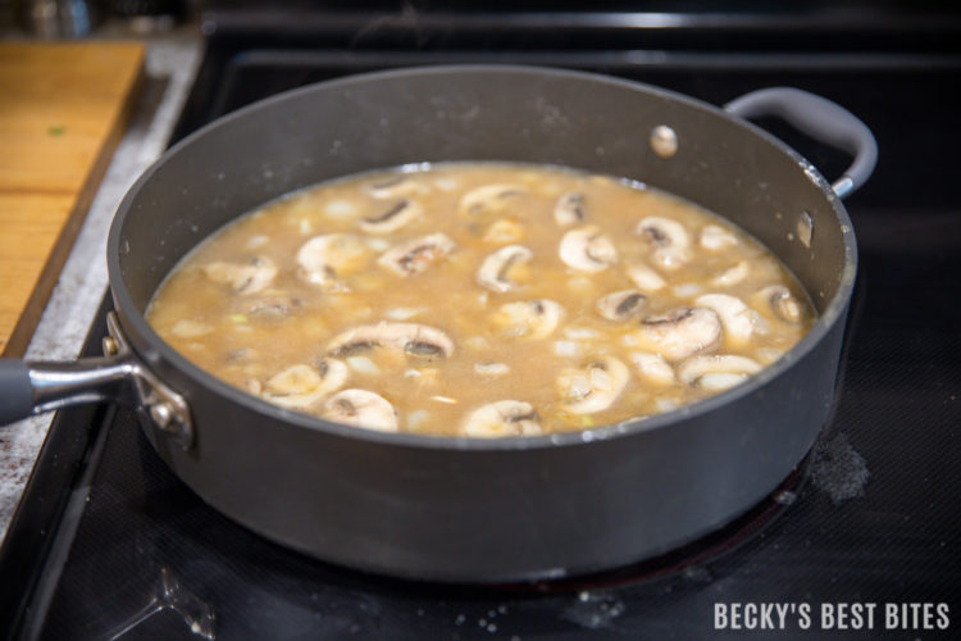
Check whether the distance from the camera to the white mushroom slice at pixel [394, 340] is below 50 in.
Yes.
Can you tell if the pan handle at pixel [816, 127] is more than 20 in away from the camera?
Yes.
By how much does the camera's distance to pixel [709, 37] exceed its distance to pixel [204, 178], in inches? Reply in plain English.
By about 7.5 in.
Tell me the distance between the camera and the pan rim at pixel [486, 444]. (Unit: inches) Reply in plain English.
23.4 in, roughly.
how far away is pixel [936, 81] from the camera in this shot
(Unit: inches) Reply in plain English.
I'd estimate 38.6 in.
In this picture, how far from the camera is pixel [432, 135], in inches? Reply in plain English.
34.4 in.
